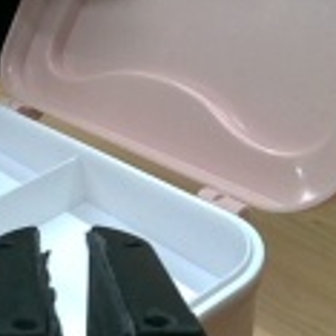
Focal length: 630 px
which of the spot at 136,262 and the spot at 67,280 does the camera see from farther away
spot at 67,280
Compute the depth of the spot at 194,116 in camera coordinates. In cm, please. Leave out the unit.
29.3
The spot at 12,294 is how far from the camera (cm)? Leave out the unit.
8.0
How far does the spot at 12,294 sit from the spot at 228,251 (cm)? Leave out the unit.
15.0
